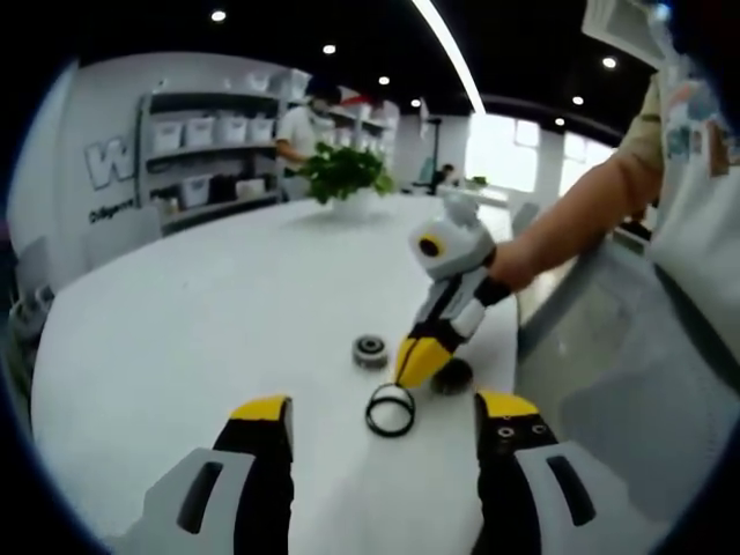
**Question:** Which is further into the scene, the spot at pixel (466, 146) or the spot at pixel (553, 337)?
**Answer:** spot at pixel (466, 146)

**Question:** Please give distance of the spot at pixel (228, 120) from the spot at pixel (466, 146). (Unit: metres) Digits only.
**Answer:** 4.37

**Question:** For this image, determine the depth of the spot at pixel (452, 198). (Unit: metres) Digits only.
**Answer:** 0.23

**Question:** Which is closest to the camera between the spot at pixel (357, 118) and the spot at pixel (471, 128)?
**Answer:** spot at pixel (357, 118)

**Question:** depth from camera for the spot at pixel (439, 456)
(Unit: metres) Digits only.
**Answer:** 0.17

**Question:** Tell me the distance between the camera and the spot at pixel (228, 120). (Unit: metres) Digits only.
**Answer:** 1.47

